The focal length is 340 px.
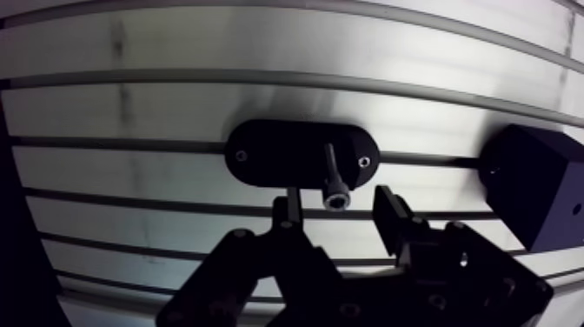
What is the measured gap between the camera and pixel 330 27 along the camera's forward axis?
0.191 metres

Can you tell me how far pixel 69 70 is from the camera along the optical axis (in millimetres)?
197

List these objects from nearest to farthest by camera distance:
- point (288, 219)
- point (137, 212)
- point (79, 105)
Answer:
point (288, 219) < point (79, 105) < point (137, 212)

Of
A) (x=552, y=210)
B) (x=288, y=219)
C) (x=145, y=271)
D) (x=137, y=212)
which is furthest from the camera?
(x=145, y=271)

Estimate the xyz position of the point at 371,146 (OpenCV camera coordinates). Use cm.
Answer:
(6.2, -1.4, 21.9)

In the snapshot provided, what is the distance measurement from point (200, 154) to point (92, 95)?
91mm

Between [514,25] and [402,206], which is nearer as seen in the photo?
[402,206]

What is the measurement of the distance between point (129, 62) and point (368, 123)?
16.6 centimetres

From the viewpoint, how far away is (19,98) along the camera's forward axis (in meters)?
0.203

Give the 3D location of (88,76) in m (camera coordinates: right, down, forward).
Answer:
(-0.137, -0.065, 0.205)

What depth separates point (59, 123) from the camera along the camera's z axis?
0.703ft

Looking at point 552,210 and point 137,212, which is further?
point 137,212

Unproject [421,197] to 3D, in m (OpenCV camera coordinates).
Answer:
(0.113, 0.025, 0.248)

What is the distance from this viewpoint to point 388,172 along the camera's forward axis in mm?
237

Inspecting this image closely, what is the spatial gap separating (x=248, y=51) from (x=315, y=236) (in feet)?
0.486

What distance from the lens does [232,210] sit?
0.252m

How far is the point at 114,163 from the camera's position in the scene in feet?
0.756

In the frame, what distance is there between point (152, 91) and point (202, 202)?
9.0 centimetres

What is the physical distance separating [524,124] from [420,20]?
5.04 inches

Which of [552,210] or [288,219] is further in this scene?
[552,210]

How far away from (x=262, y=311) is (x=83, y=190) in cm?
19.9

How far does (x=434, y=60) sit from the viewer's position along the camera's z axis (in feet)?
0.654

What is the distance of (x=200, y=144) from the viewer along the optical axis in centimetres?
23.1
